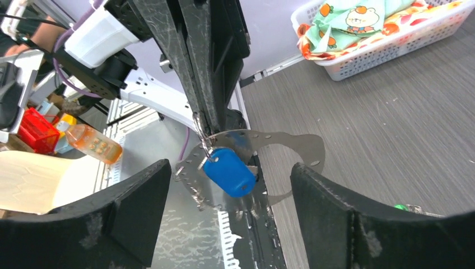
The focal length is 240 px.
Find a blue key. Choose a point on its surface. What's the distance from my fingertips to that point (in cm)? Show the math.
Where the fingertips would meet: at (229, 167), depth ≈ 14.9 cm
Blue key: at (226, 171), depth ≈ 14.5 cm
Forward = object depth − fingertip depth = 14.5 − 14.9 = -0.4 cm
Right of the fingertips ≈ -0.2 cm
Down from the fingertips ≈ 0.2 cm
Straight-line distance = √(forward² + right² + down²) = √((-0.4)² + (-0.2)² + 0.2²) = 0.5 cm
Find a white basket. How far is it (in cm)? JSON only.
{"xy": [437, 28], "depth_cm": 51.1}
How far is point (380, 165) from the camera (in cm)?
47.9
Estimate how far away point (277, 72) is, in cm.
73.0
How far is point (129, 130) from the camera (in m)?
0.90
